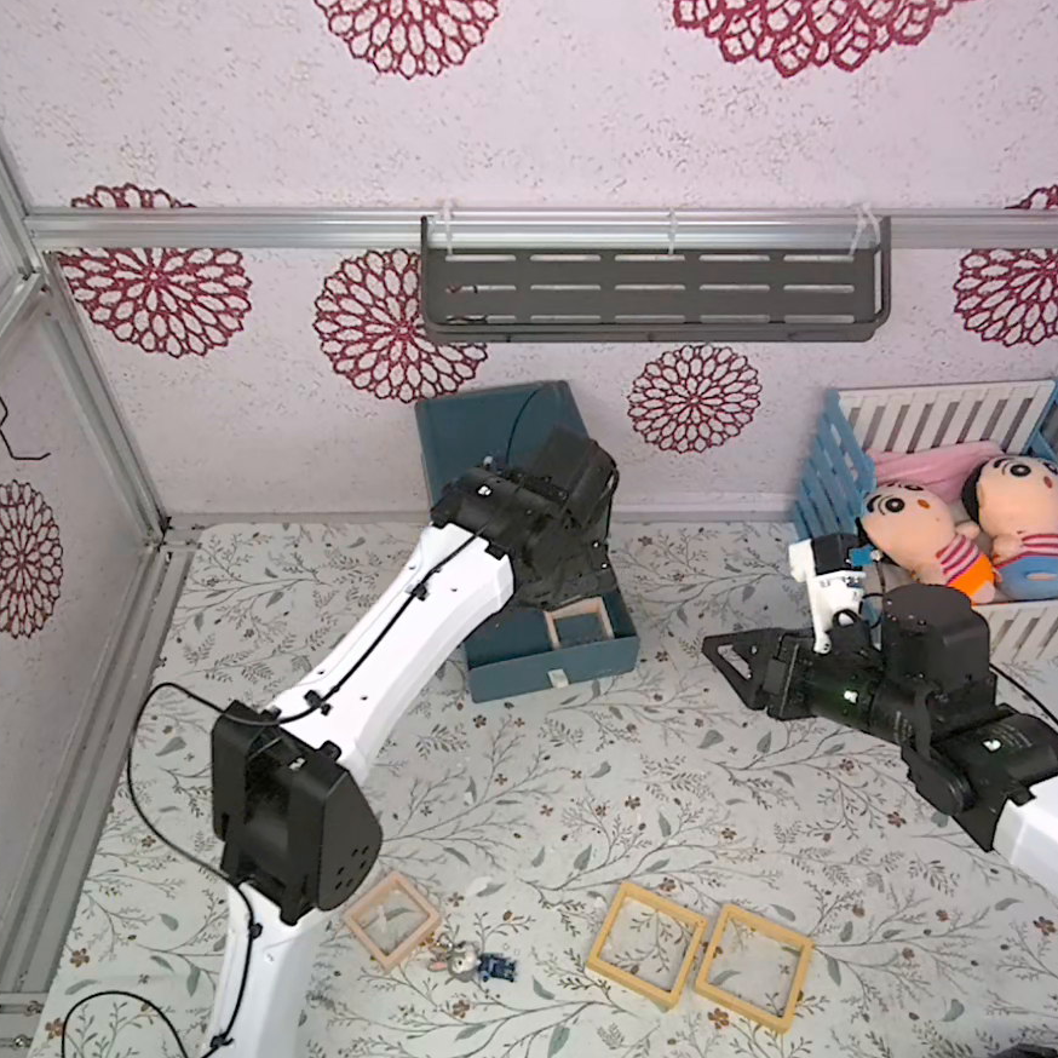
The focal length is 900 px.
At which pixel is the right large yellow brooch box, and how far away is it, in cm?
(749, 961), 86.3 cm
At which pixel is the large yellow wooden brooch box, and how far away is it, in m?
(650, 944), 0.875 m
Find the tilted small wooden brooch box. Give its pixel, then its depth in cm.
(391, 918), 89.2 cm
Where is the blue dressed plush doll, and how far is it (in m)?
(1017, 501), 1.041 m
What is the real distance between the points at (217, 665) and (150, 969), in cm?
35.6
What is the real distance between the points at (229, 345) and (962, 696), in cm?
88.7
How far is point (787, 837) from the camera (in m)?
0.943
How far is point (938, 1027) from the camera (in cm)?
82.7
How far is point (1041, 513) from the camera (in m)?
1.038
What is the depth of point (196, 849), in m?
0.941
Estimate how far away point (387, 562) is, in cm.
120.0
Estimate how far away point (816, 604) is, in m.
0.697
